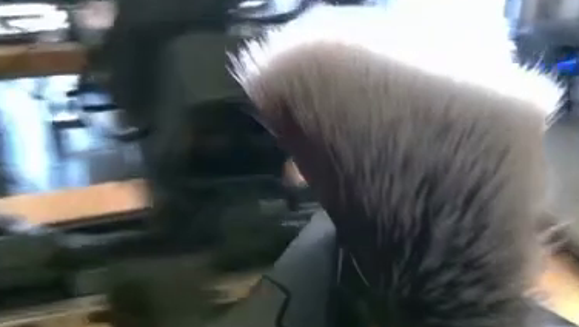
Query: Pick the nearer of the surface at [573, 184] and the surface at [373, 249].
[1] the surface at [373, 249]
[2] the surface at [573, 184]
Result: 1
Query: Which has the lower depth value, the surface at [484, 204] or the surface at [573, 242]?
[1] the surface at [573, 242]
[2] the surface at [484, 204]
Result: 2
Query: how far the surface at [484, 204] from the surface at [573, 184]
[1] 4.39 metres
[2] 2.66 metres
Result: 2
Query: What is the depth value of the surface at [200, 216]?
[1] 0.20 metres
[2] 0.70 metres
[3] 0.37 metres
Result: 1
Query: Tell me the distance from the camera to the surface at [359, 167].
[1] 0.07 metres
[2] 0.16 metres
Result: 1
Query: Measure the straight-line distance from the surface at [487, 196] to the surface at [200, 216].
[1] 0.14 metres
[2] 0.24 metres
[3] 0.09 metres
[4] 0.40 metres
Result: 1
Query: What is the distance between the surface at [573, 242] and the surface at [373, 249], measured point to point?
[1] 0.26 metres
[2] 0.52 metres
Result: 2
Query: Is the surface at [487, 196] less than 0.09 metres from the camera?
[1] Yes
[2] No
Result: 1
